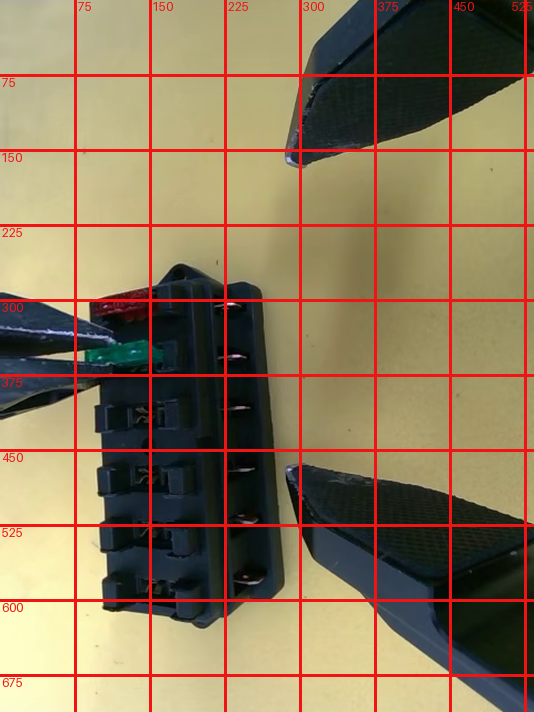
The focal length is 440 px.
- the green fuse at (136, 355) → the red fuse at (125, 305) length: 0.016 m
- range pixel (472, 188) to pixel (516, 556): 0.089 m
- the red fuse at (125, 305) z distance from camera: 0.122 m
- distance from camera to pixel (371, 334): 0.126 m
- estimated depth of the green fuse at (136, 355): 0.115 m
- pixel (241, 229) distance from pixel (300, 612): 0.120 m
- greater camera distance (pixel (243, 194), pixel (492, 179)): pixel (243, 194)
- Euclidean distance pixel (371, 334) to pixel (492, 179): 0.050 m
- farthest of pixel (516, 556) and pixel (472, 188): pixel (472, 188)
